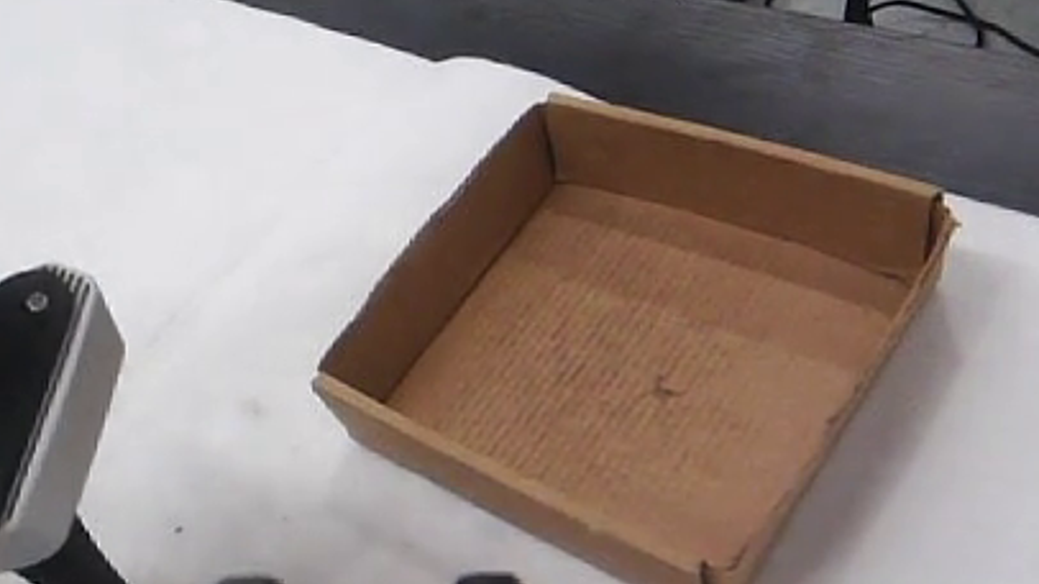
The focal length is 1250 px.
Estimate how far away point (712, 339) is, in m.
0.440
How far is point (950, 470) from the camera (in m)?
0.385
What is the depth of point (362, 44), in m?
0.611
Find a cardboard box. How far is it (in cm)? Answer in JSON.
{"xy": [628, 341], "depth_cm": 45.0}
